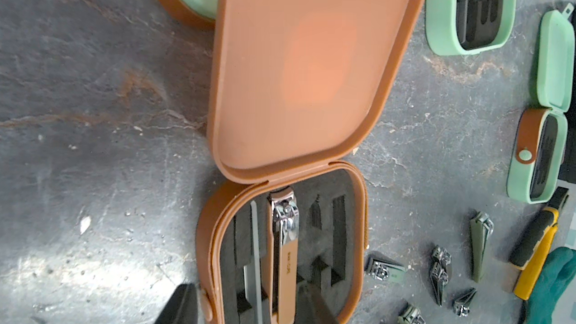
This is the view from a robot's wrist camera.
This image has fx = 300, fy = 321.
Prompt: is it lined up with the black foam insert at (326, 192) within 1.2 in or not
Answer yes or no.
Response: no

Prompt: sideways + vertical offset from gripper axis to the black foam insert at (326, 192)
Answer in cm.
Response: The gripper should go 4.9 cm to the right and 2.3 cm down.

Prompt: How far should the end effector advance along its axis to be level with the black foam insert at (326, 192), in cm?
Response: 8.3 cm or so.

